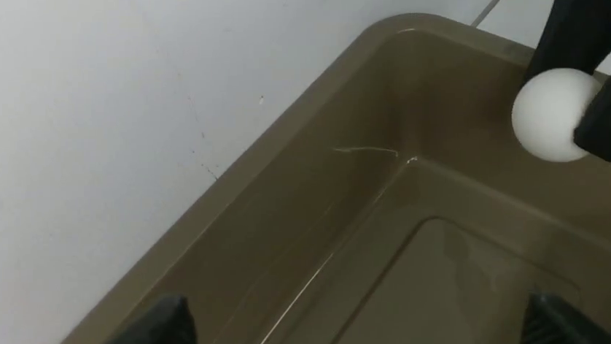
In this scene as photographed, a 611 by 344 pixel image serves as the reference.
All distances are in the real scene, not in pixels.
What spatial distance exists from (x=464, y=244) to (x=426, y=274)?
0.102 feet

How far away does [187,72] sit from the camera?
0.236m

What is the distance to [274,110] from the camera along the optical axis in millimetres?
295

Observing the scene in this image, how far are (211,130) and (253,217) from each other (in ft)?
0.188

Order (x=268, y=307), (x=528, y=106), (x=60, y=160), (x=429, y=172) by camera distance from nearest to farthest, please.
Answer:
(x=60, y=160), (x=528, y=106), (x=268, y=307), (x=429, y=172)

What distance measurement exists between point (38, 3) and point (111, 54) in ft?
0.100

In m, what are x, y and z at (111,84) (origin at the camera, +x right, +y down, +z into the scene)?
(-0.060, -0.027, 0.209)

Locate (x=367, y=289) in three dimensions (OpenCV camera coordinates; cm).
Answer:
(3.6, 6.8, 37.6)

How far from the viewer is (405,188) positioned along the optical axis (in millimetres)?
416

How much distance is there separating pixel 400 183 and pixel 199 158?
0.184 metres

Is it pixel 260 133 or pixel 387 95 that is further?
pixel 387 95

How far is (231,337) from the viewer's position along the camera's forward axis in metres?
0.329

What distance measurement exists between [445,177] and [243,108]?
18.9 cm

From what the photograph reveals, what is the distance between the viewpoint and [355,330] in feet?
1.188

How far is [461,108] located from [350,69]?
92 mm

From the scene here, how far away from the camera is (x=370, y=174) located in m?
0.396

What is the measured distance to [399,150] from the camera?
0.420 meters

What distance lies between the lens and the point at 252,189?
0.979 feet

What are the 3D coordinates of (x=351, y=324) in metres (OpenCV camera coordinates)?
(0.026, 0.085, 0.365)

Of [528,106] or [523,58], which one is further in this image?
[523,58]

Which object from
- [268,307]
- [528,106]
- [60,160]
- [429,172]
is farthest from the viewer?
[429,172]

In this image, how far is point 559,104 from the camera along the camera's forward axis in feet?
0.861

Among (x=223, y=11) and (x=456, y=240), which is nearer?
(x=223, y=11)
